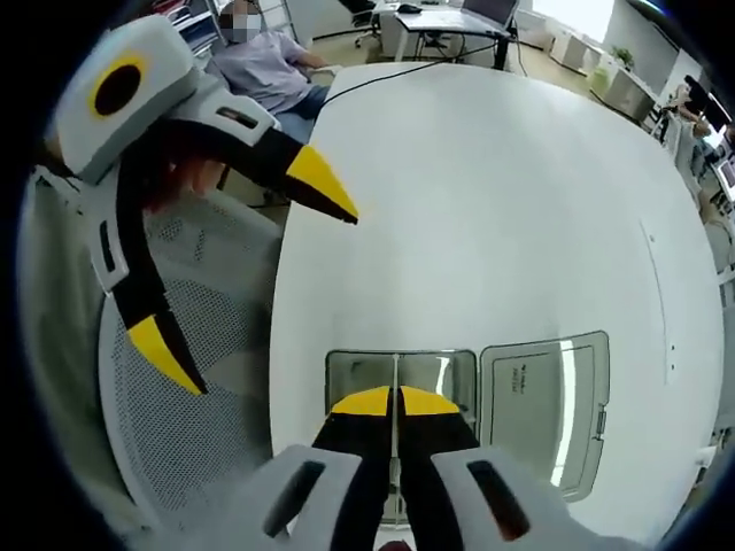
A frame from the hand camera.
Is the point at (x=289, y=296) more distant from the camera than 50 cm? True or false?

false

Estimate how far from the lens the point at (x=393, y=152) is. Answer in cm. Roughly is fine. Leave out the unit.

30

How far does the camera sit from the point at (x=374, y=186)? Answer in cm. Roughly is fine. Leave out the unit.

28

